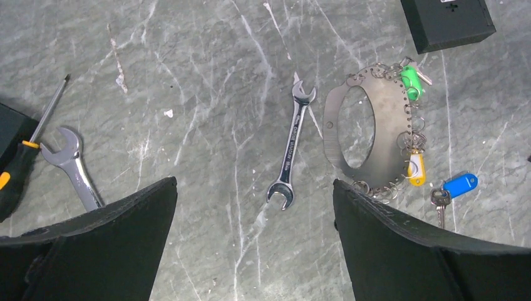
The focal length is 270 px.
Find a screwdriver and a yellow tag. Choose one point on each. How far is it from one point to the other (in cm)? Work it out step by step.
Screwdriver: at (14, 177), depth ≈ 32.3 cm
Yellow tag: at (415, 170), depth ≈ 35.6 cm
Gap across the image ≈ 50.3 cm
Depth gap = 35.6 - 32.3 = 3.3 cm
Distance = sqrt(gap across the image^2 + depth gap^2) = sqrt(50.3^2 + 3.3^2) = 50.4 cm
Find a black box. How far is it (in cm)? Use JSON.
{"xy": [450, 23], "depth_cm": 36.5}
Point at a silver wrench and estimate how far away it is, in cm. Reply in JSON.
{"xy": [281, 187], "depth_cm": 34.7}
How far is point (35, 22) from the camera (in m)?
0.370
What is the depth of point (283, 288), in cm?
33.4
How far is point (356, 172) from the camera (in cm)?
35.6
